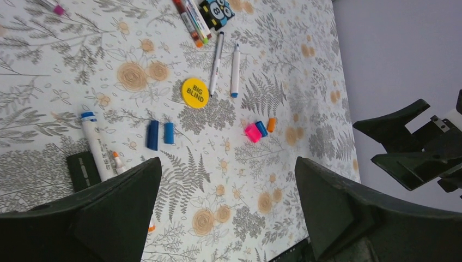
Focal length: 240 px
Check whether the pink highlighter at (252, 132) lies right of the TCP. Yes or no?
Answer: Yes.
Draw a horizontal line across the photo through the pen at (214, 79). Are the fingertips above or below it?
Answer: Below.
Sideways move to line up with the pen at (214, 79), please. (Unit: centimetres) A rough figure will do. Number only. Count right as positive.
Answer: -3
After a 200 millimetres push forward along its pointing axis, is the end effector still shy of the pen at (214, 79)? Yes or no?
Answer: Yes.
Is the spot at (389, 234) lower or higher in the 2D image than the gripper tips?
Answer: Lower.
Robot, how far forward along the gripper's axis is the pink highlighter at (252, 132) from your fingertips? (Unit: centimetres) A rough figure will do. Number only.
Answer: 21
